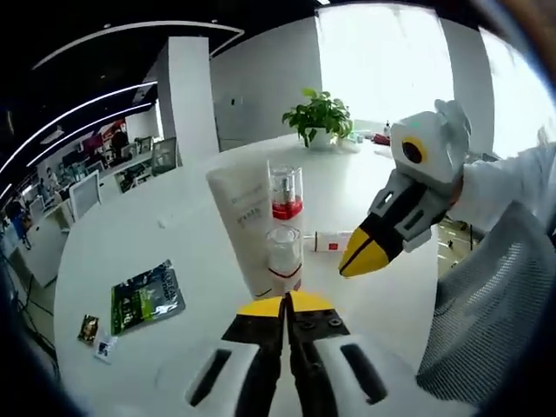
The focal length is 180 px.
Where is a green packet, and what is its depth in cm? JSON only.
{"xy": [143, 297], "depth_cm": 21.3}
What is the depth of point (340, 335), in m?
0.06
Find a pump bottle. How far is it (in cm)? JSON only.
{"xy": [286, 190], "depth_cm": 18.6}
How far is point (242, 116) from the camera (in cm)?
304.2
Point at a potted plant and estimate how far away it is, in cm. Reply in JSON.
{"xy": [324, 113], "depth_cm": 84.9}
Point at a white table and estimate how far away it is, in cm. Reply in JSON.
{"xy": [130, 234], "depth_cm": 37.3}
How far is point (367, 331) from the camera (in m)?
0.17
